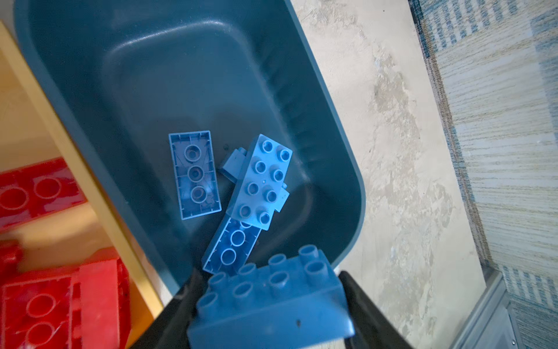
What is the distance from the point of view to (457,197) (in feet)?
1.177

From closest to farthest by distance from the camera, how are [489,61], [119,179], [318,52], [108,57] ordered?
[119,179] < [108,57] < [318,52] < [489,61]

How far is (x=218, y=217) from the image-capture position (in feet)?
0.594

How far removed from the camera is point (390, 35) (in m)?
0.300

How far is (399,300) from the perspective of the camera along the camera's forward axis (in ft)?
0.930

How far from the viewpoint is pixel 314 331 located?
74mm

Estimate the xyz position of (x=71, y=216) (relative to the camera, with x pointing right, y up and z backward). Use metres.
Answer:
(-0.145, -0.032, -0.141)

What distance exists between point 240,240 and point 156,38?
6.93 inches

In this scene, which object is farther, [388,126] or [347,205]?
[388,126]

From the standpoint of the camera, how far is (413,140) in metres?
0.313

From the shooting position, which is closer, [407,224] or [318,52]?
[318,52]

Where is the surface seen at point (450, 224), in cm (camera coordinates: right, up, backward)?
(32.0, -9.1, -34.5)

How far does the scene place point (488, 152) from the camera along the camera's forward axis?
0.357 m

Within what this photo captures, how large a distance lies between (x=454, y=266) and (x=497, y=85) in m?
0.293

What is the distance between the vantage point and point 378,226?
0.272 m

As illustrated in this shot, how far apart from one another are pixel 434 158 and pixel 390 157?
0.112 metres

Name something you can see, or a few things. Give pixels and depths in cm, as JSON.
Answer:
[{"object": "teal tub", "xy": [150, 75], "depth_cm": 16.2}, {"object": "blue brick", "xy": [271, 308], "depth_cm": 7.5}]

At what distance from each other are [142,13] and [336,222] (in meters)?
0.229
